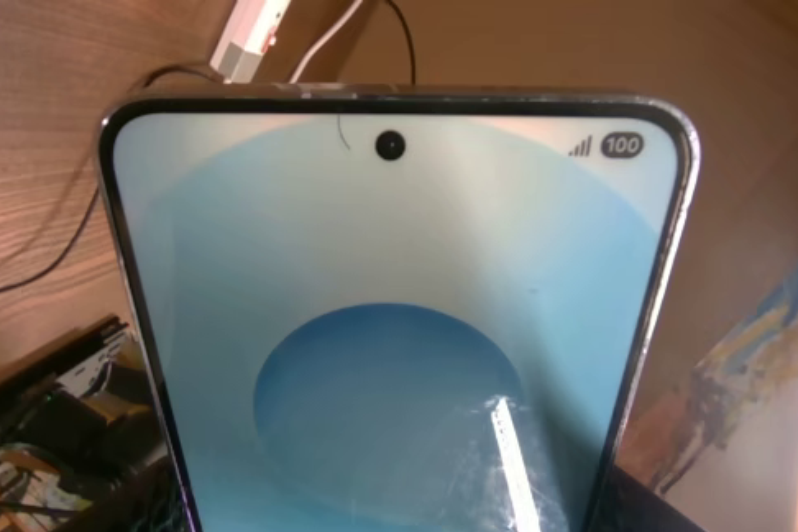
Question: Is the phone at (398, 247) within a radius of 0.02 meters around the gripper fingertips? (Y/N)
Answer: N.

